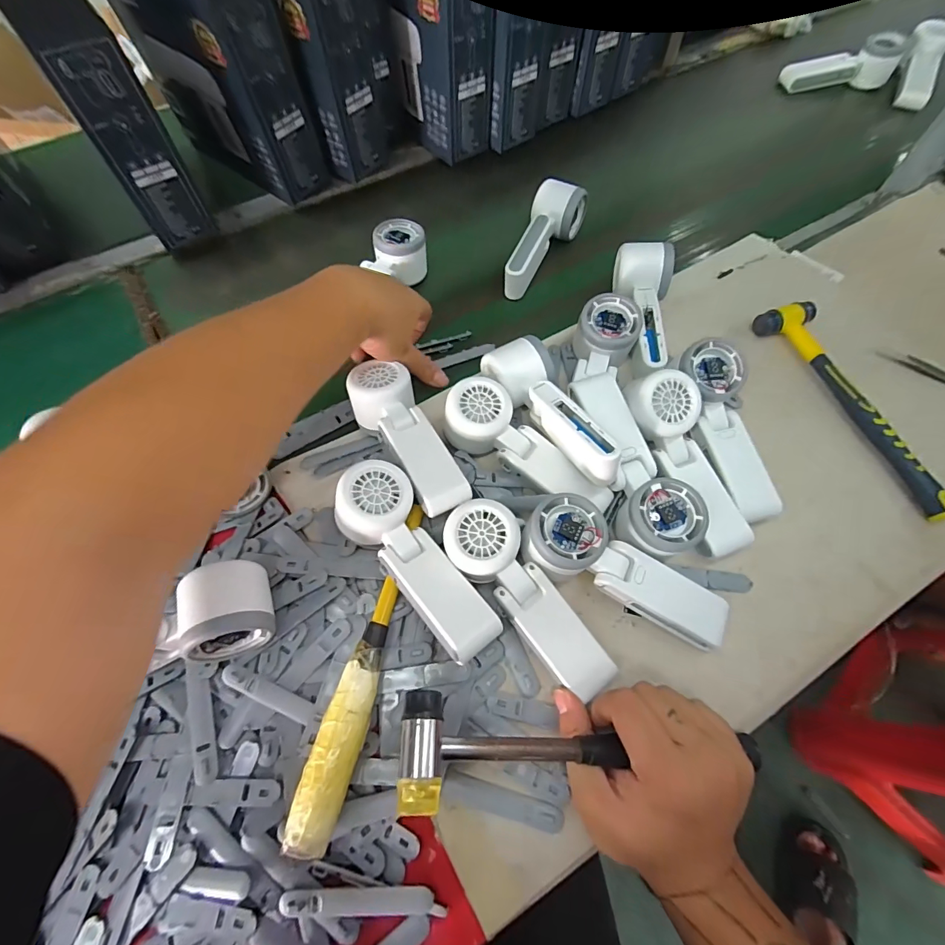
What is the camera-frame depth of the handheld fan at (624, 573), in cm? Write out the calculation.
Opposite edges: (529, 517), (722, 640)
Real size across the line of sight: about 17.8 cm
Size in pixels = sqrt((722 - 529)^2 + (640 - 517)^2) = 229 px
Focal length: about 440 px
Depth = focal length * real size / size in pixels = 440 * 17.8 / 229 = 34.2 cm
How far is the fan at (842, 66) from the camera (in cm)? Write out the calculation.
Opposite edges: (779, 86), (908, 40)
Real size across the line of sight: about 22.3 cm
Size in pixels = sqrt((908 - 779)^2 + (86 - 40)^2) = 137 px
Depth = focal length * real size / size in pixels = 440 * 22.3 / 137 = 71.6 cm
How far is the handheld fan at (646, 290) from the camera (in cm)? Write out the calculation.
Opposite edges: (645, 242), (636, 376)
Real size across the line of sight: about 14.1 cm
Size in pixels = sqrt((645 - 636)^2 + (376 - 242)^2) = 134 px
Depth = focal length * real size / size in pixels = 440 * 14.1 / 134 = 46.3 cm
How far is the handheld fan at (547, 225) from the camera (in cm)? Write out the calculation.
Opposite edges: (565, 181), (515, 301)
Real size across the line of sight: about 15.5 cm
Size in pixels = sqrt((565 - 515)^2 + (301 - 181)^2) = 130 px
Depth = focal length * real size / size in pixels = 440 * 15.5 / 130 = 52.5 cm
